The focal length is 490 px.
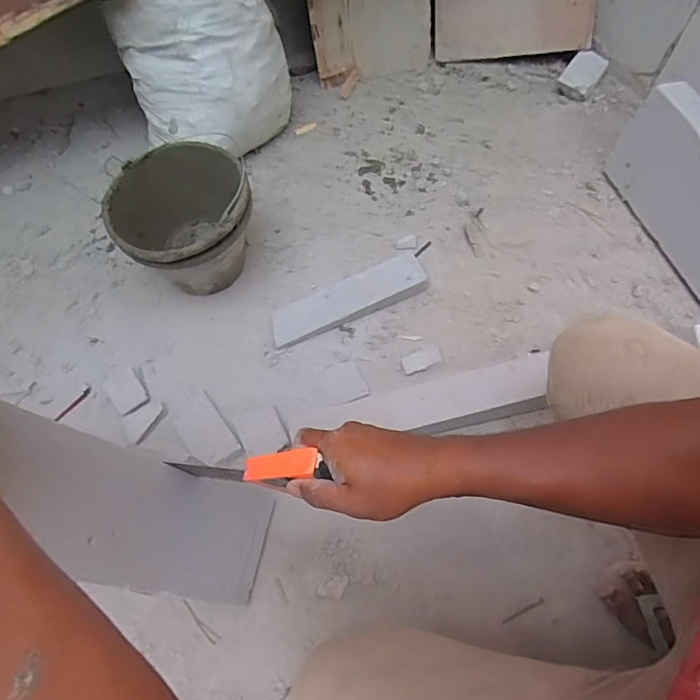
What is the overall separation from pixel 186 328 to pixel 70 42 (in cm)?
78.2

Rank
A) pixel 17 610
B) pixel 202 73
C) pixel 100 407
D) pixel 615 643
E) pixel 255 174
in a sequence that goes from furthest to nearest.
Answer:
pixel 255 174, pixel 202 73, pixel 100 407, pixel 615 643, pixel 17 610

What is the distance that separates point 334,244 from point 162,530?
0.695 meters

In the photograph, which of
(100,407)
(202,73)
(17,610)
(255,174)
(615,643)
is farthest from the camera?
(255,174)

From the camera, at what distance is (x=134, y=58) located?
3.334 feet

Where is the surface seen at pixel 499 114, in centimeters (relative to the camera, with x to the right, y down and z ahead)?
(37.4, -59.0, 122.6)

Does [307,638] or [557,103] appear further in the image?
[557,103]

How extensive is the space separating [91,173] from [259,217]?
450 millimetres

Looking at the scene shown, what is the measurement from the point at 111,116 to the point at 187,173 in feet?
1.601

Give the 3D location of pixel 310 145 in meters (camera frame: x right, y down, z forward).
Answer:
(-0.097, -0.499, 1.190)

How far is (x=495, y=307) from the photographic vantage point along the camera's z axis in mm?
960

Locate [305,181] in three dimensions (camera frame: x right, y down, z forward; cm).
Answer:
(-10.3, -39.0, 113.1)

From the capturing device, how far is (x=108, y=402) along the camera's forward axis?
2.914 feet

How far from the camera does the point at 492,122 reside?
121.3 centimetres

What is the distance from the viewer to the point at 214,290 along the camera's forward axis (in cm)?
98.0

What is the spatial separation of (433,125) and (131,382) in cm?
92.2

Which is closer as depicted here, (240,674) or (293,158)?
(240,674)

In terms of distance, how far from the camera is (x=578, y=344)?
0.558 meters

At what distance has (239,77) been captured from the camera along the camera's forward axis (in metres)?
1.004

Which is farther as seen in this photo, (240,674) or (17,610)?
(240,674)

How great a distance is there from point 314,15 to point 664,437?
124.9cm

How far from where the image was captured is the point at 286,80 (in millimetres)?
1140

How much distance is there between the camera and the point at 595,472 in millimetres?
352
